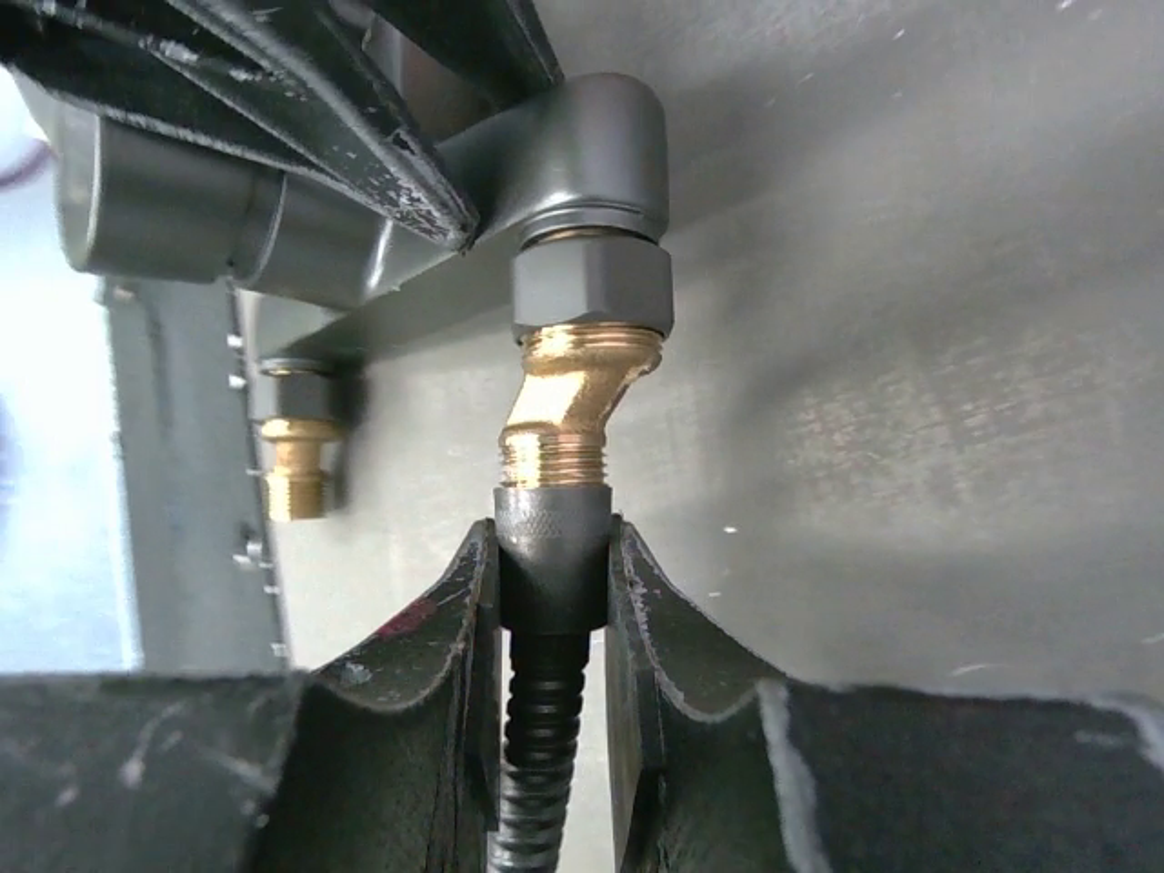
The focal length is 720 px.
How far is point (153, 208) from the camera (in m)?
0.136
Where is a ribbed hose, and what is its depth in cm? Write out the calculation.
Pixel: (548, 681)
Edges: (505, 750), (574, 757)
Size in the image = sqrt((574 - 505)^2 + (757 - 750)^2) = 69 px
Actual size: about 1.2 cm
Depth = focal length * actual size / size in the image = 720 * 1.2 / 69 = 12.5 cm
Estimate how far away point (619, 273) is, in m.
0.118
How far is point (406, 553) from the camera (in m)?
0.231
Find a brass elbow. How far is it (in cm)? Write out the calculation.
Pixel: (579, 368)
Edges: (559, 484), (597, 323)
Size in the image = sqrt((597 - 559)^2 + (484 - 323)^2) = 165 px
Actual size: about 2.8 cm
Depth = focal length * actual size / size in the image = 720 * 2.8 / 165 = 12.2 cm
